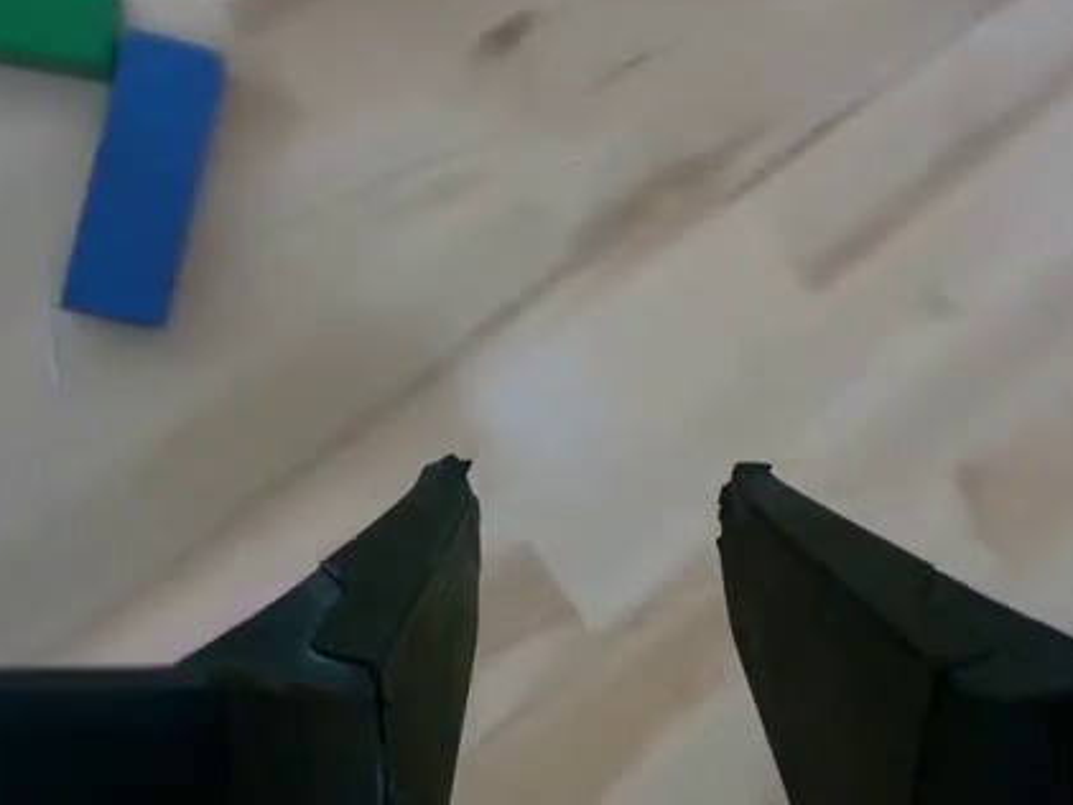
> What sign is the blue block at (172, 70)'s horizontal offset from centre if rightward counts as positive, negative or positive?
negative
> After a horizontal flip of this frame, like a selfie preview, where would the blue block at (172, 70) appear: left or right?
right
